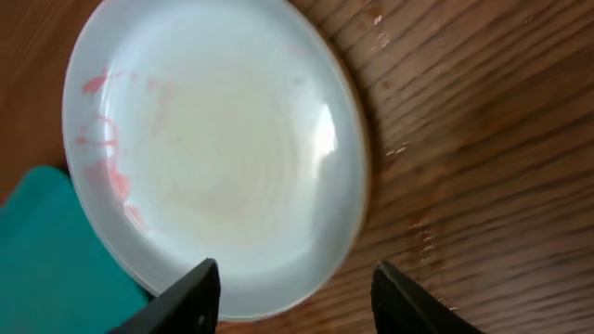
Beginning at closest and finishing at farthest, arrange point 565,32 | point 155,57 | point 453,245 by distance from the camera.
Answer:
point 565,32 < point 453,245 < point 155,57

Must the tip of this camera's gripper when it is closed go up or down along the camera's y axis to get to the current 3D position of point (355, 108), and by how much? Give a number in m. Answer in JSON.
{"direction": "up", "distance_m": 0.062}

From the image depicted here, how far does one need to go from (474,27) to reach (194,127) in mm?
147

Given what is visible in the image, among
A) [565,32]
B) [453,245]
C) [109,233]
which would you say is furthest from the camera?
[109,233]

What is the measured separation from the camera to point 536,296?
0.137 m

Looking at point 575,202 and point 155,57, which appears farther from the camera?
point 155,57

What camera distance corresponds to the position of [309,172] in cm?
15.5

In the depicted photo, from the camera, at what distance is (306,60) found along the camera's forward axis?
14.1 cm

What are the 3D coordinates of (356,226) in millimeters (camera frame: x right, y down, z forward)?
(32, 31, 152)

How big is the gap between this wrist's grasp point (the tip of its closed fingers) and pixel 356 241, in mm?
78

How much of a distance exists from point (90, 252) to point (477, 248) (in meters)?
0.286

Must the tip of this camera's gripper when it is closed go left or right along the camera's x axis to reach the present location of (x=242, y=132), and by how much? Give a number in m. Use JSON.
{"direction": "left", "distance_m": 0.028}

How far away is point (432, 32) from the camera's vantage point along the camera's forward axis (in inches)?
5.12

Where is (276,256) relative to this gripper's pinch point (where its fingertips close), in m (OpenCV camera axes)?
(-0.010, 0.017, 0.079)

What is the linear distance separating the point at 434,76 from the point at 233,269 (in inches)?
6.00

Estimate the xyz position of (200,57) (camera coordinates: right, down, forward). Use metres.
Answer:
(-0.051, -0.059, 0.162)

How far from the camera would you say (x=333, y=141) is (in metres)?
0.147

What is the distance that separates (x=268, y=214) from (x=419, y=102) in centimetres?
9.7

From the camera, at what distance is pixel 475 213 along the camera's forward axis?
0.139 metres

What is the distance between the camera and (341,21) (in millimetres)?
143

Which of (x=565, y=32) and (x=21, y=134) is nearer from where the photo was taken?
(x=565, y=32)

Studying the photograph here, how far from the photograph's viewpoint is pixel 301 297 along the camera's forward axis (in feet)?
0.539

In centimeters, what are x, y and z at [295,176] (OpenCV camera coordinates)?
(0.1, 0.6, 15.9)

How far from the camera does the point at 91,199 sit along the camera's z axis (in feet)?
0.629

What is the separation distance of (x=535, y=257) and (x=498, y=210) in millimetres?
26

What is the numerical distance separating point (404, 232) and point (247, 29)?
128mm
